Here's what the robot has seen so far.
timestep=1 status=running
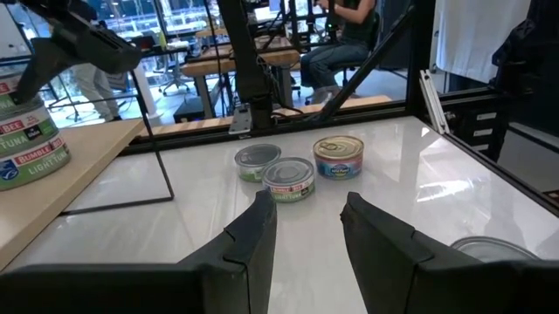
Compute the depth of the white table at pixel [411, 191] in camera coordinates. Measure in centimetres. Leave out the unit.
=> 41.9
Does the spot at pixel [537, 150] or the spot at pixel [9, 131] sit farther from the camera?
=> spot at pixel [537, 150]
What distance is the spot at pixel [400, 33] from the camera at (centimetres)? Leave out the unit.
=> 57.9
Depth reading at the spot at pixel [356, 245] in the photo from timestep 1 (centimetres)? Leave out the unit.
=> 8.9
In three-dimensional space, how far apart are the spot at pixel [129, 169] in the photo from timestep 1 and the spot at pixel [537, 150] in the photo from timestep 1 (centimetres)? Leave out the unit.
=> 256.9
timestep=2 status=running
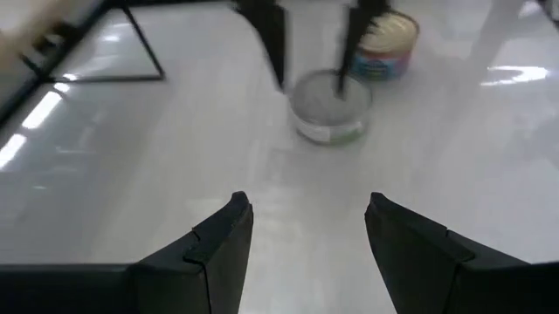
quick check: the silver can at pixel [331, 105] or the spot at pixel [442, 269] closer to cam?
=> spot at pixel [442, 269]
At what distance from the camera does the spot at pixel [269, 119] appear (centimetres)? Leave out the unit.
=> 33.1
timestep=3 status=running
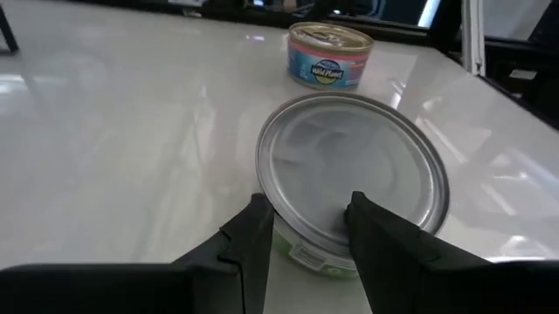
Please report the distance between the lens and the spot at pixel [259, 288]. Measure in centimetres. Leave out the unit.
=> 7.9
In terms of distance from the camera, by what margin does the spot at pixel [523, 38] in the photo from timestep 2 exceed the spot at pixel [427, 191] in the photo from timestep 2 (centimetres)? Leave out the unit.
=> 10.4
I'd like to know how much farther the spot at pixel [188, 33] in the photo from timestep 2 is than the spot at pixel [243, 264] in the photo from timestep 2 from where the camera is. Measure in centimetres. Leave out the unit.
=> 37.9
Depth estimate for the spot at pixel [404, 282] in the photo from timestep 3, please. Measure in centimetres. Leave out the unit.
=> 6.5
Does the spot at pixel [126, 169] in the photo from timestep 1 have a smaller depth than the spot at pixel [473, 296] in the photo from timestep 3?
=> no
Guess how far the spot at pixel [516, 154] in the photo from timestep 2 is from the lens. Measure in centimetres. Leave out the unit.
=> 26.4
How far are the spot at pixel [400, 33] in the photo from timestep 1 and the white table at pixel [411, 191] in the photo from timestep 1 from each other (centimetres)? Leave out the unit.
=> 35.1
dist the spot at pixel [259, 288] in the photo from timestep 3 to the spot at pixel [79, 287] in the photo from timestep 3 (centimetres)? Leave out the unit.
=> 5.1
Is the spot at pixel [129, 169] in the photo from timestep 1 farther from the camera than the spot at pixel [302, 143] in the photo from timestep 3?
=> yes
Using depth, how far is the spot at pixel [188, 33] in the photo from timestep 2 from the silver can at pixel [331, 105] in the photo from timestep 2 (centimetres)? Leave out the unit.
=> 33.2
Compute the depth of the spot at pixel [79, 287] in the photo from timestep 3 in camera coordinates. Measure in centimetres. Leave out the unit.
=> 3.6
